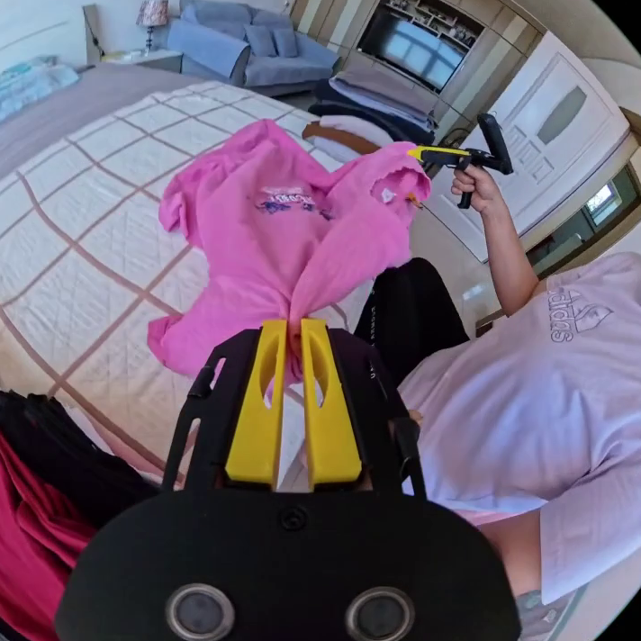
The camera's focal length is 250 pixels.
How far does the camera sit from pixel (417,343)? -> About 0.612 m
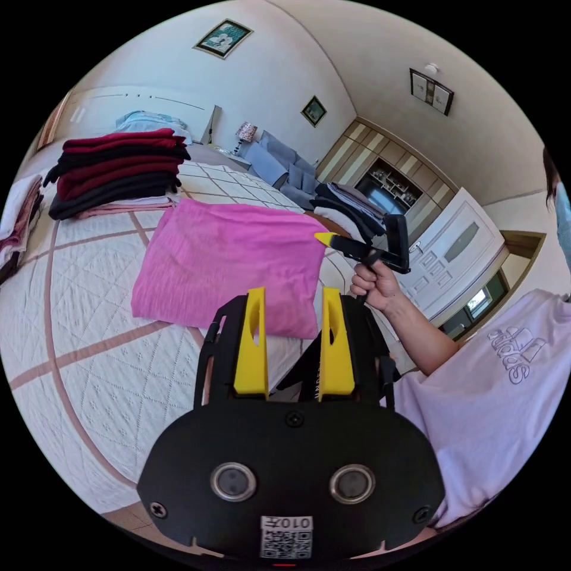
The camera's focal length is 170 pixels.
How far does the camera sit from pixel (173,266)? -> About 0.217 m
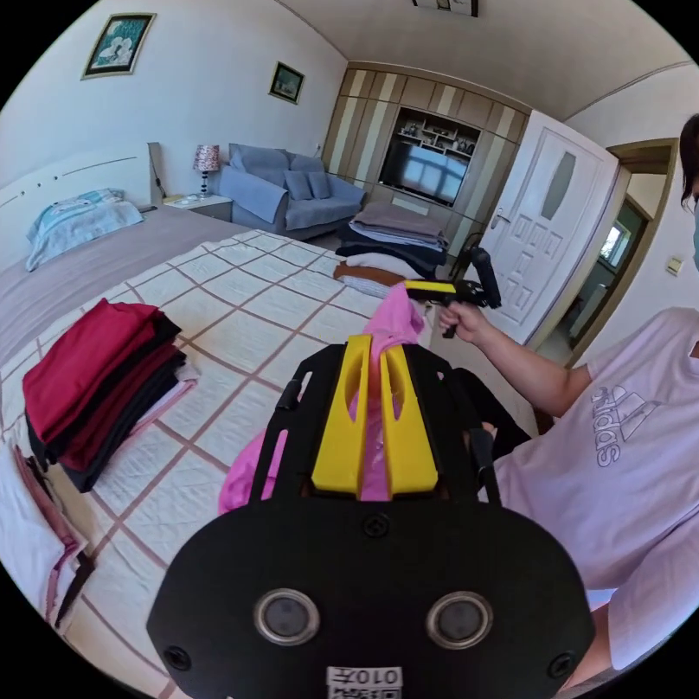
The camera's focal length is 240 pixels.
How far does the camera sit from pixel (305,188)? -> About 2.678 m
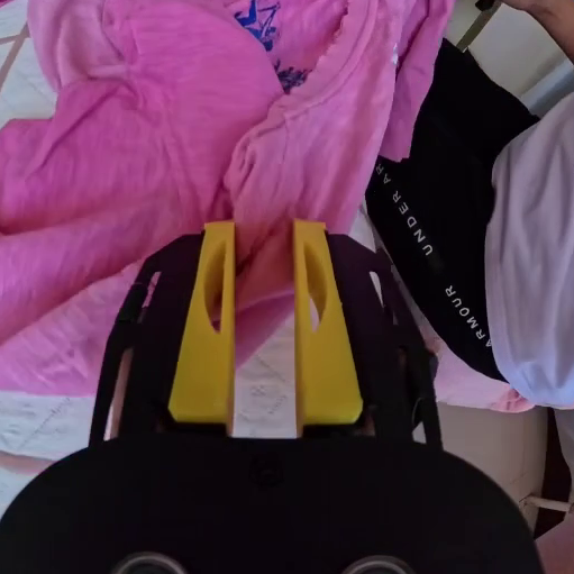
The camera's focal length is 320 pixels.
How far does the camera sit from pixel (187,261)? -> About 0.100 m
